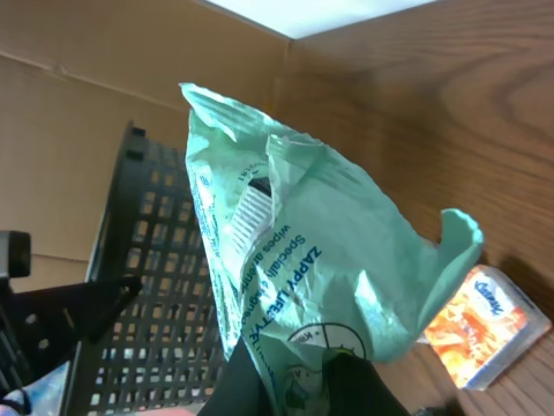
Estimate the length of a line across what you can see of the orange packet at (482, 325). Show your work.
Real size ≈ 7.7 cm
Edges: (443, 363), (520, 290)
Size in pixels = √((520 − 443)² + (363 − 290)²) = 106 px
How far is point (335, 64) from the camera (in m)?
0.609
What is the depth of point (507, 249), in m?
0.281
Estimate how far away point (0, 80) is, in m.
0.691
